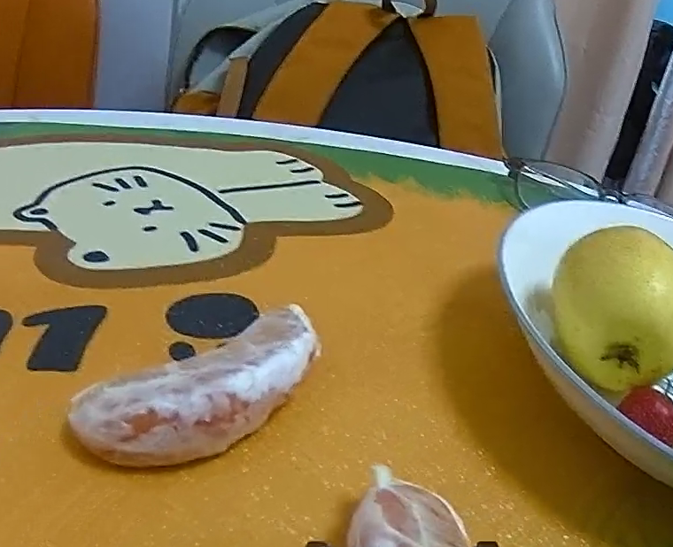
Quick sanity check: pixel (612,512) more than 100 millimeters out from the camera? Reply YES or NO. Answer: YES
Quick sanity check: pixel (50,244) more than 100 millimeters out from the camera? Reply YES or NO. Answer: YES
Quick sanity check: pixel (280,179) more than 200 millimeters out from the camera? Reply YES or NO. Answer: YES
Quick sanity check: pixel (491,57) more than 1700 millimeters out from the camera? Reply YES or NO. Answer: NO
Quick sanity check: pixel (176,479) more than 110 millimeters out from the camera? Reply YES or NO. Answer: YES
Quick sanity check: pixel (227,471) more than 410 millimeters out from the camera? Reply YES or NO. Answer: NO
